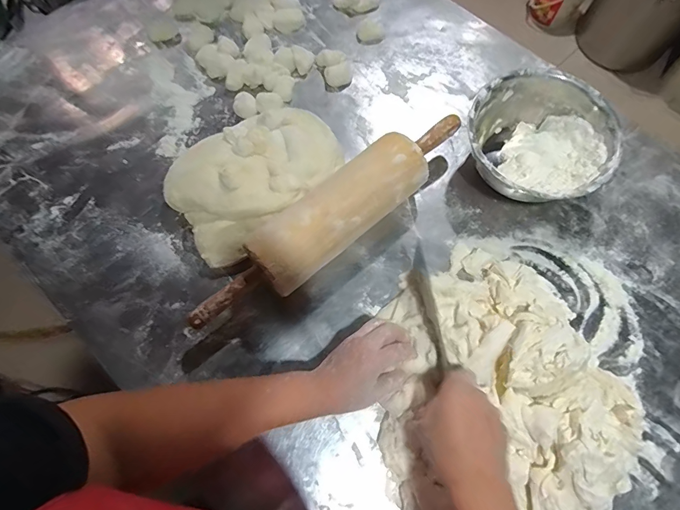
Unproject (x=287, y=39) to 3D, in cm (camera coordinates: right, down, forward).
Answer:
(-8.0, -33.1, 59.3)

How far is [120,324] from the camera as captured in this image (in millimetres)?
447

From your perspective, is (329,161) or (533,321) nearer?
(533,321)

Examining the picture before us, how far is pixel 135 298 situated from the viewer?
0.461 m

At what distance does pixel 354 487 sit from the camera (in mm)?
412

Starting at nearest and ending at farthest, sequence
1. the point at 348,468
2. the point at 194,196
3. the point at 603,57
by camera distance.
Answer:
the point at 348,468 < the point at 194,196 < the point at 603,57

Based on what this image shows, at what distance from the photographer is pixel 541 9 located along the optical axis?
1.357 metres

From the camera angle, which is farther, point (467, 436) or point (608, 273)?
point (608, 273)

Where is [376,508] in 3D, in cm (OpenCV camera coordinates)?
(4.0, 26.9, 40.8)

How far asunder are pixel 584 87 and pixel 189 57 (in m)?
0.542

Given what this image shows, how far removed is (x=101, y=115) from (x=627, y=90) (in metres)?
1.676

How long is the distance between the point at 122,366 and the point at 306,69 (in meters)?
0.468

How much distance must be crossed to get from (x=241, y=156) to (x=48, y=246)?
0.252 meters

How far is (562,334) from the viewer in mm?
405

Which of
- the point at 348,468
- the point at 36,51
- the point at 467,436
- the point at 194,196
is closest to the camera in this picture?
the point at 467,436

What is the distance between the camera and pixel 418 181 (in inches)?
18.79

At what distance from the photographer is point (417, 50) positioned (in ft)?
1.952

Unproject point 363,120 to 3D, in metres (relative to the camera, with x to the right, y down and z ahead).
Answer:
(0.036, -0.203, 0.579)

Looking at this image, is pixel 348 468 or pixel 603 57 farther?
pixel 603 57

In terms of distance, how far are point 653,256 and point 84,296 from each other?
2.323 feet

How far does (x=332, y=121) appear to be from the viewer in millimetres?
577

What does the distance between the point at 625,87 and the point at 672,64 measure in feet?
0.447

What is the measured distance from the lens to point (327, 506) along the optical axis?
40.2 centimetres
